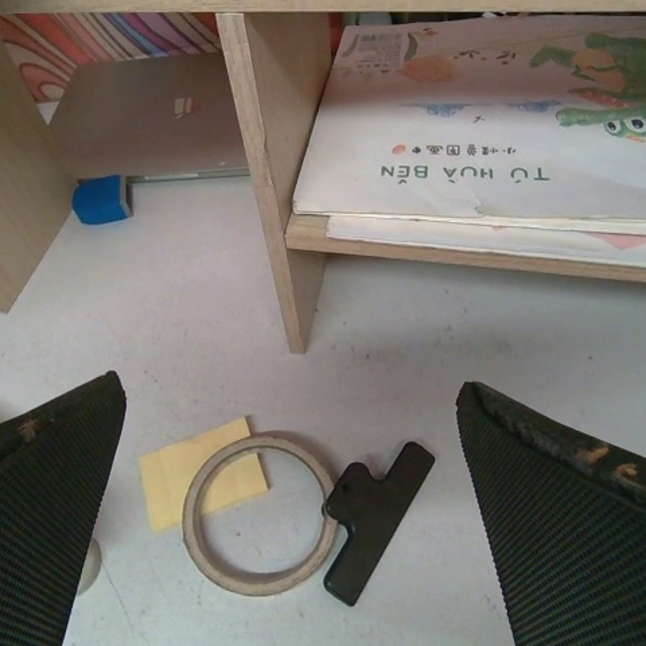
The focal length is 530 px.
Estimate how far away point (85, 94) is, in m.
0.593
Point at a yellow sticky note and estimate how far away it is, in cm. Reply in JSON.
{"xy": [170, 467], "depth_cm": 34.7}
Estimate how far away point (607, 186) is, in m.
0.261
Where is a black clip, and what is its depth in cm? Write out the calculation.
Location: (368, 505)
Endpoints: (329, 494), (395, 531)
Apparent size = sqrt((395 - 329)^2 + (531 - 494)^2) = 76 px
Real size: about 4.4 cm
Distance from the camera = focal length * real size / apparent size = 530 * 4.4 / 76 = 30.7 cm
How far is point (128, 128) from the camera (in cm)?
54.9
